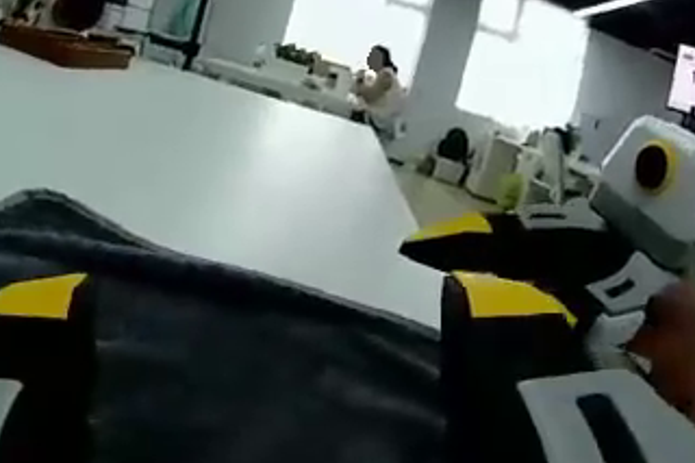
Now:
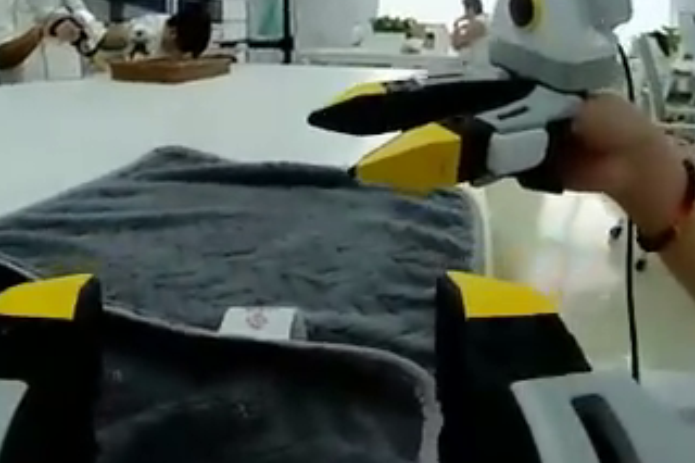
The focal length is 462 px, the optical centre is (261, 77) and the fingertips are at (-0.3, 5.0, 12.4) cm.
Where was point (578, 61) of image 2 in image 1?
[690, 240]
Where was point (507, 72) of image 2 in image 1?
[606, 224]
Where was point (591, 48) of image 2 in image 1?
out of view
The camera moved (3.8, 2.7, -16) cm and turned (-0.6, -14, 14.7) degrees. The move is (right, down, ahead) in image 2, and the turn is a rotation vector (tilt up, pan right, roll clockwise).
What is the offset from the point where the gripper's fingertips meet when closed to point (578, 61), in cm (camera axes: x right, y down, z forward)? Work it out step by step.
In image 1: (690, 240)
Lens distortion: too large to triangulate
Depth ~ 20.5 cm
Right of the camera ~ 17.1 cm
Down from the camera ~ -0.8 cm
From the fingertips = (right, down, depth) - fingertips = (17.1, -0.8, 20.5) - (-0.3, 5.0, 12.4) = (17.4, -5.8, 8.1) cm
Between the fingers? no
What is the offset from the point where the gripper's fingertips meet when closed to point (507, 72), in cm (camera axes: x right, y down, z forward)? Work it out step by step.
In image 1: (606, 224)
Lens distortion: too large to triangulate
Depth ~ 25.8 cm
Right of the camera ~ 15.3 cm
Down from the camera ~ -0.3 cm
From the fingertips = (right, down, depth) - fingertips = (15.3, -0.3, 25.8) - (-0.3, 5.0, 12.4) = (15.6, -5.3, 13.4) cm
Between the fingers? no
